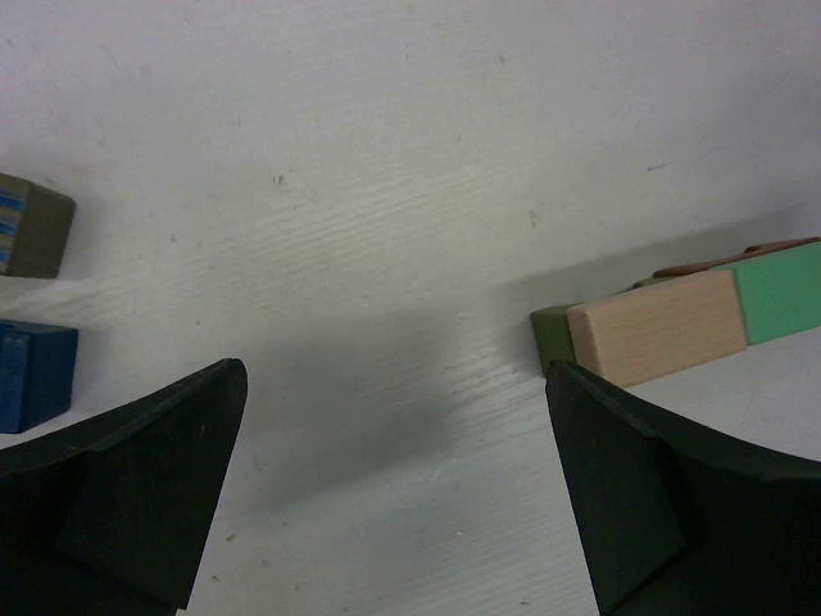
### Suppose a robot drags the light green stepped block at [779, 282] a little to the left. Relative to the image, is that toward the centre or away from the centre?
toward the centre

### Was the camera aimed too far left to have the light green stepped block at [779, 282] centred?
yes

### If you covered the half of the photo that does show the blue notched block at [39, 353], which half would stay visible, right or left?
right

